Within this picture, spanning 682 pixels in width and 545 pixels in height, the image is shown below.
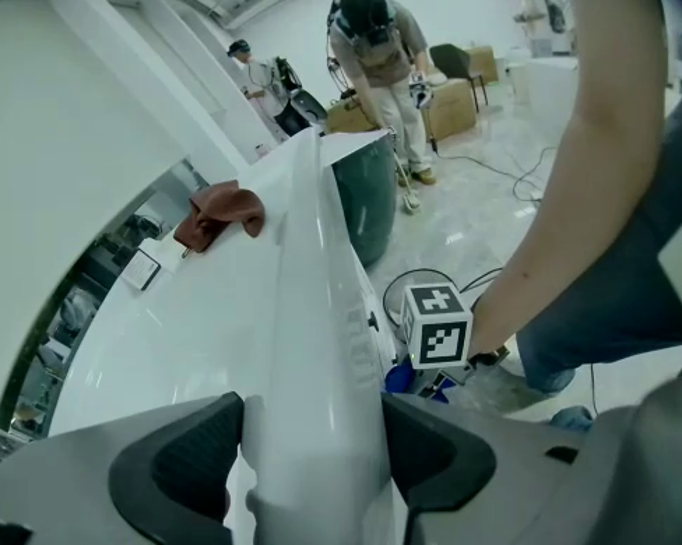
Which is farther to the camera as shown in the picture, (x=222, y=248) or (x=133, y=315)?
(x=133, y=315)

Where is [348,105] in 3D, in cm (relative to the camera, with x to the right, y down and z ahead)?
(16.2, -214.2, 239.7)

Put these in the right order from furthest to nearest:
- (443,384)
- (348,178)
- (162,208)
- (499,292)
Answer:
(162,208) → (348,178) → (443,384) → (499,292)

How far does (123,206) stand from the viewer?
51.1 centimetres

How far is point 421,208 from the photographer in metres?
1.327

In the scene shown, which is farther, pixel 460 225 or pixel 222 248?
pixel 460 225

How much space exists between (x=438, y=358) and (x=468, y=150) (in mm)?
2067

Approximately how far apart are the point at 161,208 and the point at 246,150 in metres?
1.060

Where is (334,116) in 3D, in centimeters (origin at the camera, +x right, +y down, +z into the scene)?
(-2.2, -202.2, 246.3)

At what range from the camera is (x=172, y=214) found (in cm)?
114.8

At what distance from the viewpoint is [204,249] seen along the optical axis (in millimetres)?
251

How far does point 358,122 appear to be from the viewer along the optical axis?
100.79 inches

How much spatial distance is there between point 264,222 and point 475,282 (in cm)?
94.7

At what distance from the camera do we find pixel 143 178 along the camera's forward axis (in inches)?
24.34

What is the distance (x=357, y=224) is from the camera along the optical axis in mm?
873

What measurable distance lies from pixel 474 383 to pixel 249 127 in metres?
2.406

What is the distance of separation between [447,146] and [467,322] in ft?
7.098

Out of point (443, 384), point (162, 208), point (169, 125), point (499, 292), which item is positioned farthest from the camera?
point (162, 208)

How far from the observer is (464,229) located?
3.573ft

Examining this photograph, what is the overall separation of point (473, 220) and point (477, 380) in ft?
2.786

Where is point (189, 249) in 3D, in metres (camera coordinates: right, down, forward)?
(-0.228, -0.041, 0.272)

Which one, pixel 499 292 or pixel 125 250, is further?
pixel 125 250

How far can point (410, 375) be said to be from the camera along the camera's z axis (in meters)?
0.284
